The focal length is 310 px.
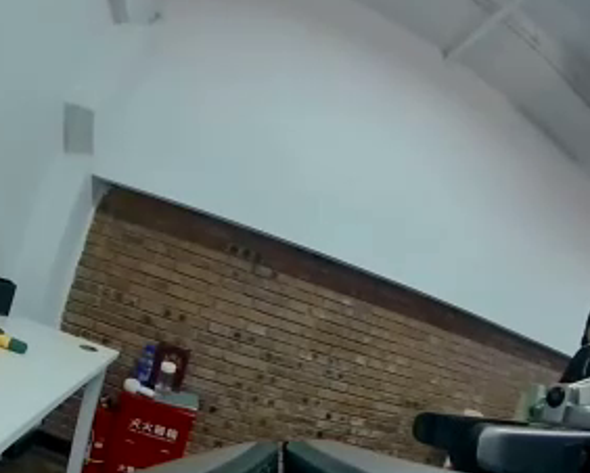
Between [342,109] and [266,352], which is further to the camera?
[342,109]

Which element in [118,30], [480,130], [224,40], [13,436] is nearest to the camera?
[13,436]

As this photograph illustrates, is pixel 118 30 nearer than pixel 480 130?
Yes

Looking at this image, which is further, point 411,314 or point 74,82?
point 411,314

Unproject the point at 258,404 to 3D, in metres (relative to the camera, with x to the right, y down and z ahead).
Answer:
(-0.181, 0.857, 1.456)

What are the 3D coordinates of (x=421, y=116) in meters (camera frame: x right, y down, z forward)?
(0.751, -0.728, 1.816)

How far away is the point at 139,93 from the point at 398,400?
7.100ft

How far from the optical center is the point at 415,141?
5.807 feet

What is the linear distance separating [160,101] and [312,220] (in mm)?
937

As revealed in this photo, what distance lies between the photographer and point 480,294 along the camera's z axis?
1.76m

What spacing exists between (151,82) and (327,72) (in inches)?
36.12

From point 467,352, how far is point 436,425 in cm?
200.3

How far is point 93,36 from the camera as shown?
1125 millimetres

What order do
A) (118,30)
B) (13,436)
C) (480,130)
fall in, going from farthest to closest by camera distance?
(480,130), (118,30), (13,436)

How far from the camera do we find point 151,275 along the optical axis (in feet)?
4.70

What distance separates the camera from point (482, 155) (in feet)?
6.28

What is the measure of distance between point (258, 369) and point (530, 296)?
6.142 feet

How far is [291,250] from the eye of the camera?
163.0cm

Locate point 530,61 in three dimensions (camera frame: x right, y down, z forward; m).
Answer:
(1.545, -1.195, 1.751)

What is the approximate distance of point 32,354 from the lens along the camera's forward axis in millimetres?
661

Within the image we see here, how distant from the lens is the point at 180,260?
4.860 ft

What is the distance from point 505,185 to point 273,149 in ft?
5.13

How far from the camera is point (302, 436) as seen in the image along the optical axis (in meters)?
1.48
